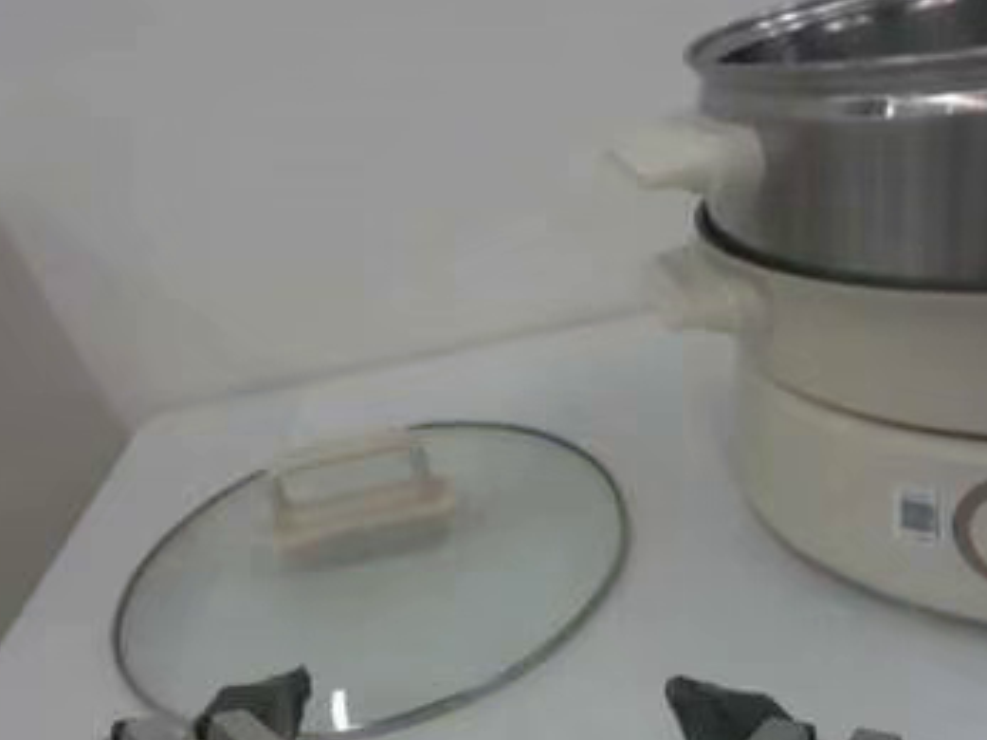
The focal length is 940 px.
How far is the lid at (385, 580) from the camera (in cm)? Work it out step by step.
Actual size ≈ 27.3 cm
Edge pixels: (116, 641), (627, 527)
Size in pixels = √((627 − 116)² + (641 − 527)²) = 524 px
Depth = focal length × actual size / size in pixels = 940 × 27.3 / 524 = 49.0 cm
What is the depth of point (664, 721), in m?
0.368
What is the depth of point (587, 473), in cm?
53.3
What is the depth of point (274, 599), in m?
0.492
